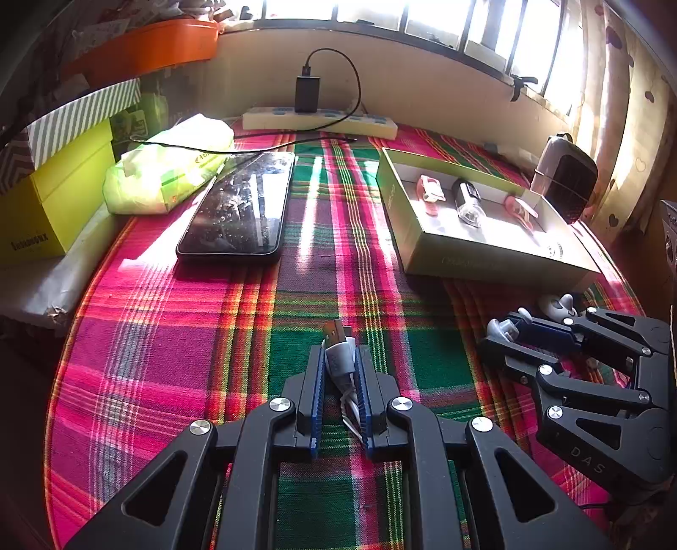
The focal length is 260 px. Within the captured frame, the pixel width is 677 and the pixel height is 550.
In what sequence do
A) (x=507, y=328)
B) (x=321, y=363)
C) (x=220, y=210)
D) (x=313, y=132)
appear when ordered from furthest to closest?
(x=313, y=132) → (x=220, y=210) → (x=507, y=328) → (x=321, y=363)

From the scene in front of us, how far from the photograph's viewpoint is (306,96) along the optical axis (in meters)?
0.336

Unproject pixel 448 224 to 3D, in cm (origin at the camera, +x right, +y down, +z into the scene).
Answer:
(10.3, -5.9, 22.3)

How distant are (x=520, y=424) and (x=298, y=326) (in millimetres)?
145

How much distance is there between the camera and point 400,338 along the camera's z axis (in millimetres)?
143

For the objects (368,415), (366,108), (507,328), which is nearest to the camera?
(368,415)

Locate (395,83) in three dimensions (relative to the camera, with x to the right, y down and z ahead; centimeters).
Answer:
(11.8, -42.3, 40.8)

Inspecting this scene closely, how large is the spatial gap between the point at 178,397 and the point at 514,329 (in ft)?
0.624

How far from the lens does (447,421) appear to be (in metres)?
0.072

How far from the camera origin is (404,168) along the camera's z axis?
0.253 meters

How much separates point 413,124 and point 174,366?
1.975 feet

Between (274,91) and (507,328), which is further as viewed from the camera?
(274,91)

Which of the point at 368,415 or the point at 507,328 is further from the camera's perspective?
the point at 507,328

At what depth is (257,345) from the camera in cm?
12.9

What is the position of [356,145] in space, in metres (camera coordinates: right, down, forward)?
(0.025, -0.202, 0.331)

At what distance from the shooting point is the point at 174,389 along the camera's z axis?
0.105 m

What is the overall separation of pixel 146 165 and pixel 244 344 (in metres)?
0.177

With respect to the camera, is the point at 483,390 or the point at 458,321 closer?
the point at 483,390

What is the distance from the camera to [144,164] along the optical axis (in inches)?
6.18

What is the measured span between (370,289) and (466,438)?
111 mm

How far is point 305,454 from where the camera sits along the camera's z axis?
6.6 cm

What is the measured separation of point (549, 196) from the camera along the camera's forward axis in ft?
0.918

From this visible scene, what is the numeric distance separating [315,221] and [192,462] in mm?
182
